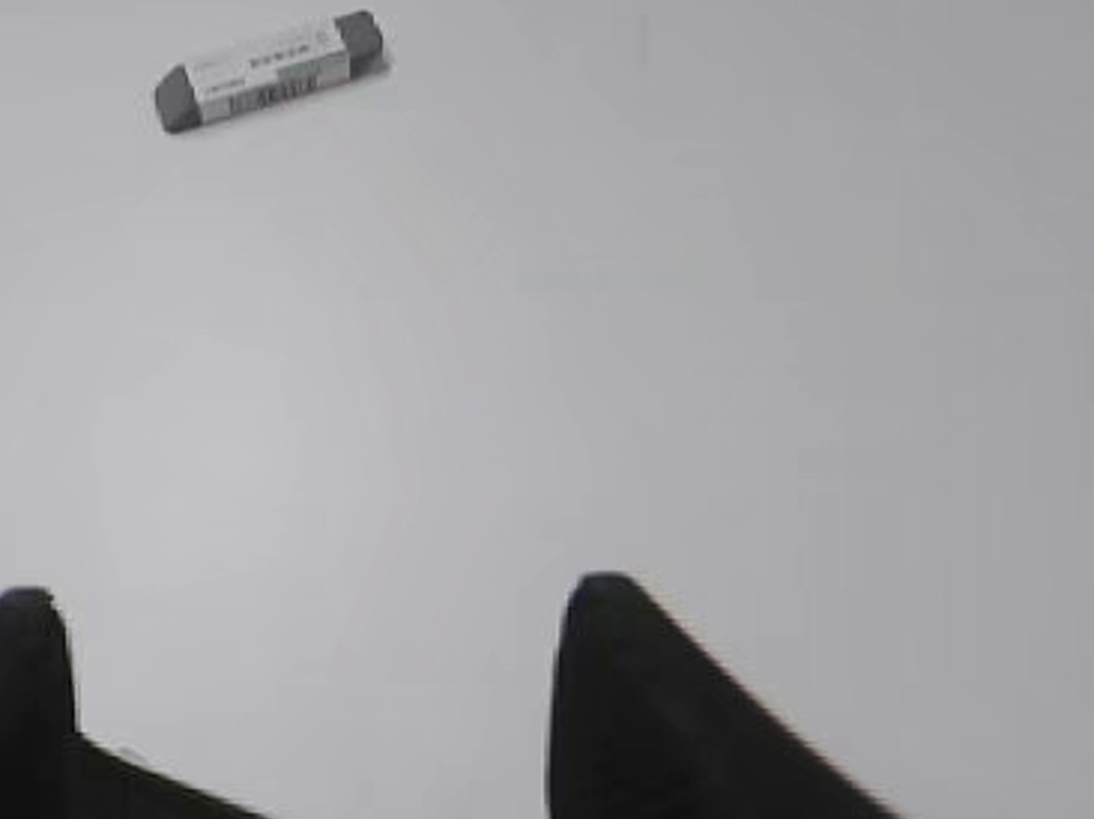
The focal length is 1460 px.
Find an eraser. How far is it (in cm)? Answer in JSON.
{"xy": [309, 58], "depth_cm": 39.9}
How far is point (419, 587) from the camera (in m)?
0.341
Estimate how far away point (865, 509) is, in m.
0.344
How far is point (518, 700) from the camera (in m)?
0.328
